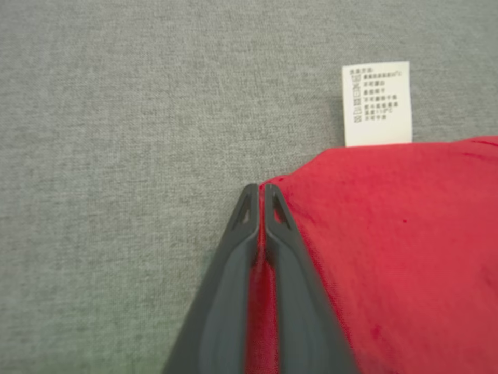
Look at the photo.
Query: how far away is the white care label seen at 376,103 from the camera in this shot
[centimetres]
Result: Roughly 10.2 cm.
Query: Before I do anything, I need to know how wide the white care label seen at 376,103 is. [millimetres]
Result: 27 mm, roughly.
